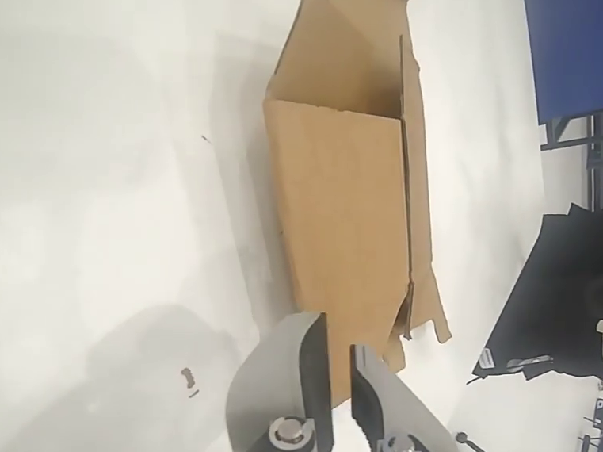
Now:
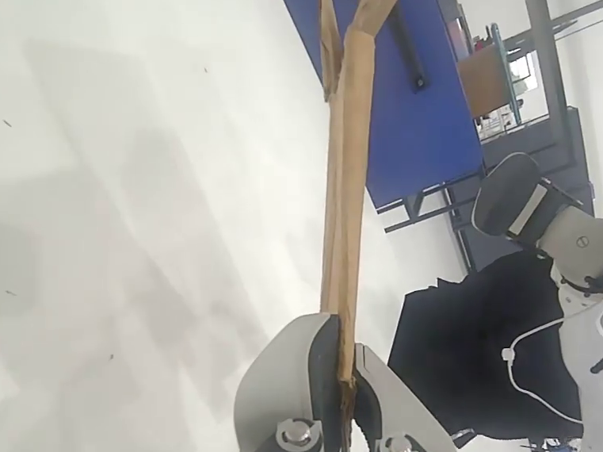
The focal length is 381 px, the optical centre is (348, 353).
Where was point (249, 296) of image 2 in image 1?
hidden
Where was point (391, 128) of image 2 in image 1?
[586, 23]
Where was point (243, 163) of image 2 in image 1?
[430, 32]
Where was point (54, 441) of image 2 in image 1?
[225, 304]
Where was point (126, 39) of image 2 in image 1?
out of view
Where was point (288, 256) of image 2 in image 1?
[449, 156]
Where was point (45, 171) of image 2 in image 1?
out of view
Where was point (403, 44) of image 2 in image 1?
out of view
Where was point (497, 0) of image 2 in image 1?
out of view
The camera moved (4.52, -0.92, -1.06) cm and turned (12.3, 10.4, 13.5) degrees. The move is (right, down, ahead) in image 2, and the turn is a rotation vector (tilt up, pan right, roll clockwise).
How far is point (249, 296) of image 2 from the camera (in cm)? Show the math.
Match in image 1: hidden, so can't triangulate
Depth ≈ 27.4 cm
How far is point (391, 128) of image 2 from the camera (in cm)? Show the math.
Match in image 1: (586, 23)
Lens distortion: too large to triangulate
Depth ≈ 54.0 cm
